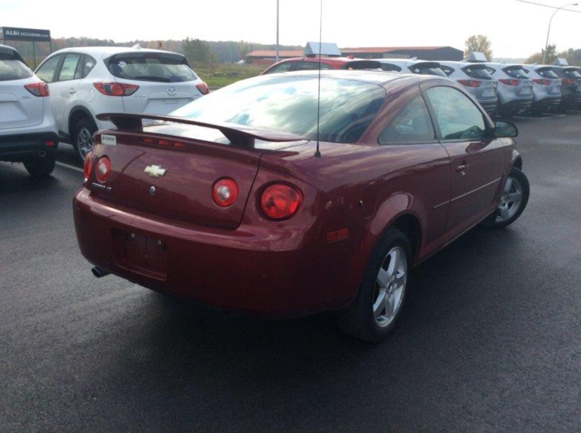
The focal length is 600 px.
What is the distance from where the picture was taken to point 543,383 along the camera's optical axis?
3.08m

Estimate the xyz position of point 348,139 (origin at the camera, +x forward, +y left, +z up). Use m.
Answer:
(3.35, -0.32, 0.43)

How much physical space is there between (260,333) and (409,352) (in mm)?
865

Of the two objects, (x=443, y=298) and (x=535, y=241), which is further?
(x=535, y=241)

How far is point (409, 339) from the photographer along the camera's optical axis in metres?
3.53

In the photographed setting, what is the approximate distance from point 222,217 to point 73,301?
5.18 feet

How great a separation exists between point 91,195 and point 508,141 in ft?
11.9

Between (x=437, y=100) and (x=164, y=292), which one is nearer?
(x=164, y=292)

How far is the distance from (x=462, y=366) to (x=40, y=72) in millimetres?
8413

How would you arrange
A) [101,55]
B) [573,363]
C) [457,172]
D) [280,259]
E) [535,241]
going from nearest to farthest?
1. [280,259]
2. [573,363]
3. [457,172]
4. [535,241]
5. [101,55]

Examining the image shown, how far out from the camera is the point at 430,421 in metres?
2.74

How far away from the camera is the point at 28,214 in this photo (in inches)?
230

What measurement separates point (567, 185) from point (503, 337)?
5377mm

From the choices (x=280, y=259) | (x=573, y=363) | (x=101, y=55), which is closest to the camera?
(x=280, y=259)

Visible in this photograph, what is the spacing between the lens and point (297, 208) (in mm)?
2795

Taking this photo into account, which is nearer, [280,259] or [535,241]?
[280,259]

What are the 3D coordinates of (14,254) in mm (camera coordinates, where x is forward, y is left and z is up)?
(4695, 2165, -299)

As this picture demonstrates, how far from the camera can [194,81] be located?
28.4ft

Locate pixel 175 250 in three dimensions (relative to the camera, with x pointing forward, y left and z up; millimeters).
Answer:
(2906, 559, -166)

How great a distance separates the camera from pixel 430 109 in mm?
4086

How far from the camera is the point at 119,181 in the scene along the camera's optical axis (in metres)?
3.23

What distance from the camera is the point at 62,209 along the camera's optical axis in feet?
19.8

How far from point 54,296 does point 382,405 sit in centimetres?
230
